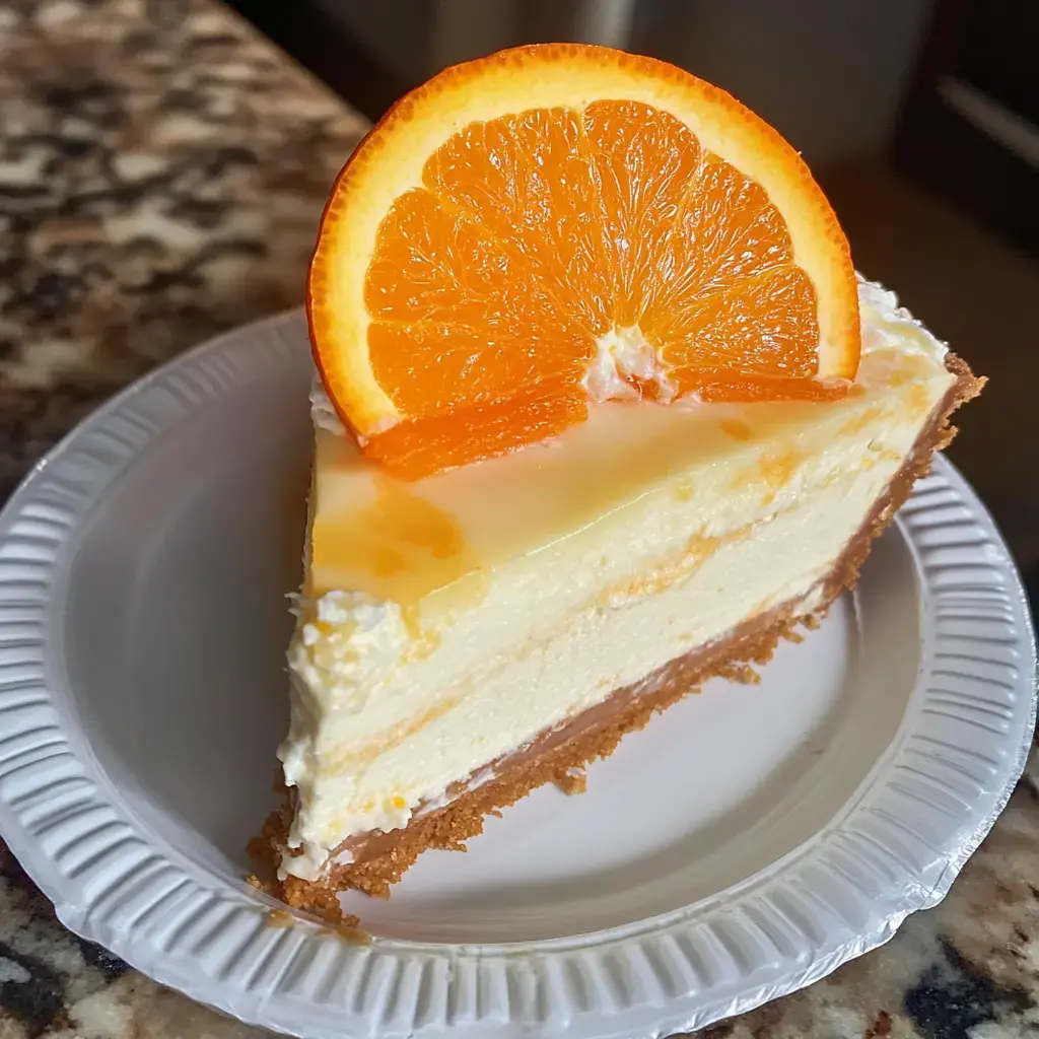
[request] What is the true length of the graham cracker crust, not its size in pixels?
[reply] 12.2 centimetres
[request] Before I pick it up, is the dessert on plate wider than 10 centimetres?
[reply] No
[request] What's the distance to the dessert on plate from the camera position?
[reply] 22.9 centimetres
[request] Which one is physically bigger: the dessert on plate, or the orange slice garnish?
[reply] The dessert on plate
